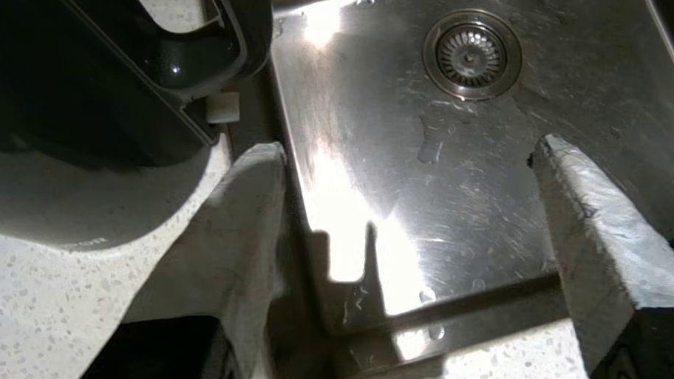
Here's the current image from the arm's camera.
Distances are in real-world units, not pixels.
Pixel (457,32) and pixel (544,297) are 31.3 cm apart.
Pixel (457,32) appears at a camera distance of 56.1 cm.
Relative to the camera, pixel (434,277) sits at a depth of 50.0 cm.
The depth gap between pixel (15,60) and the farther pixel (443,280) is 34.8 cm.
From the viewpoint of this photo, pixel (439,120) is 54.0 cm away.
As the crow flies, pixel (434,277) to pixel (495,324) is 7.6 cm.
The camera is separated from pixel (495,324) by 48.1 cm.
